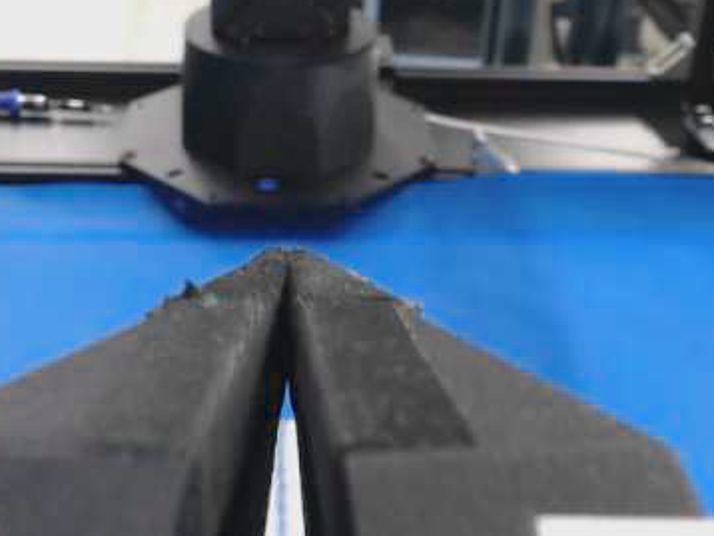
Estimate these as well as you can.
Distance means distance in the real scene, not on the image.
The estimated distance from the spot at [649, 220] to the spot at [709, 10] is 7.2 in.
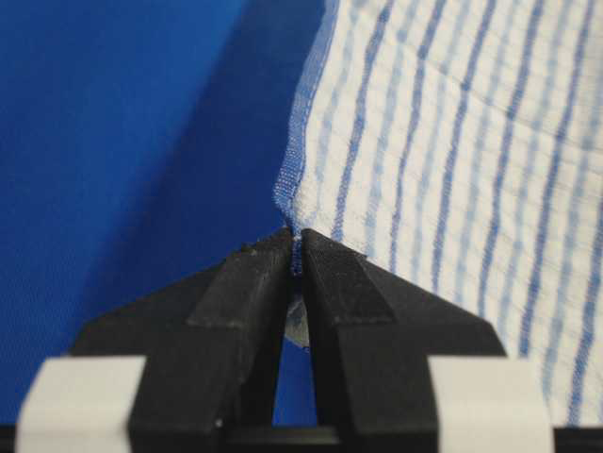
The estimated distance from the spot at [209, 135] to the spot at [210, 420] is 8.6 in.
